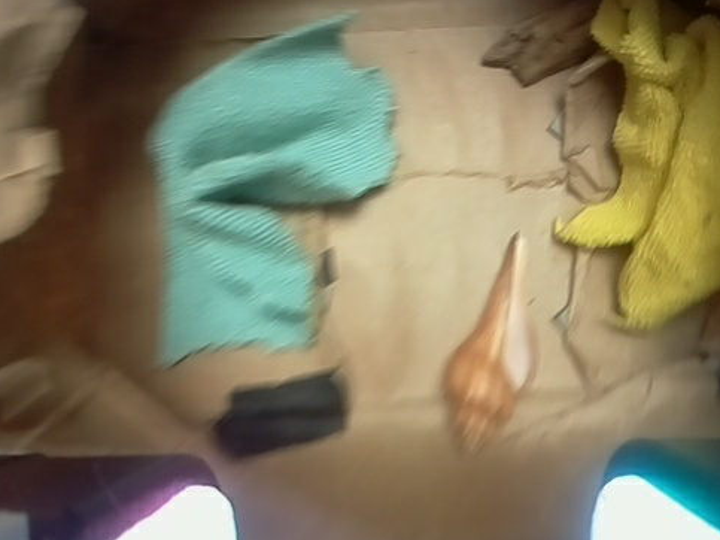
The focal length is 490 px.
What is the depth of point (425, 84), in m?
0.20
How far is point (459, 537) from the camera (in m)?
0.20
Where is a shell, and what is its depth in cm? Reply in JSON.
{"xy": [492, 358], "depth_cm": 18.5}
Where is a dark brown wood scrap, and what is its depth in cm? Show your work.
Position in the image: (546, 42)
Opposite edges: (535, 17), (558, 70)
Apparent span = sqrt((558 - 535)^2 + (70 - 17)^2) = 58 px
Physical span ≈ 2.3 cm
Depth = focal length * physical span / apparent span = 490 * 2.3 / 58 = 19.4 cm
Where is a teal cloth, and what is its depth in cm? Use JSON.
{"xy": [270, 188], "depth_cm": 17.5}
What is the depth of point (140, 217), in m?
0.19
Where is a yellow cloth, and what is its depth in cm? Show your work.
Position in the image: (684, 188)
Opposite edges: (647, 329), (707, 14)
Apparent span = sqrt((707 - 647)^2 + (329 - 14)^2) = 321 px
Physical span ≈ 11.3 cm
Depth = focal length * physical span / apparent span = 490 * 11.3 / 321 = 17.2 cm
